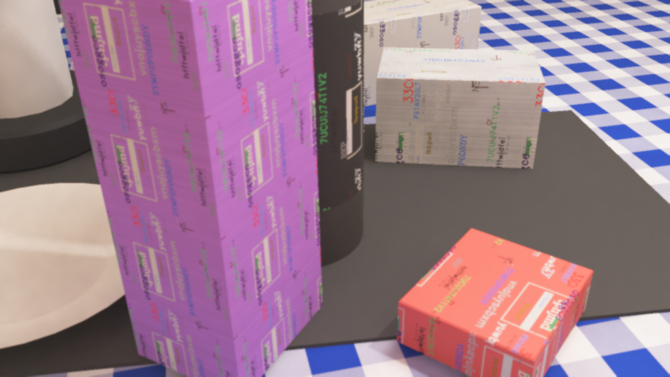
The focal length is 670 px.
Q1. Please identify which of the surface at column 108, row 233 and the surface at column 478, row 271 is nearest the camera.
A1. The surface at column 478, row 271

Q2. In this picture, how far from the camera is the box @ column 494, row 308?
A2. 33.4 centimeters

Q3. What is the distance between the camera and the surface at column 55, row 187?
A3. 46.7 centimeters

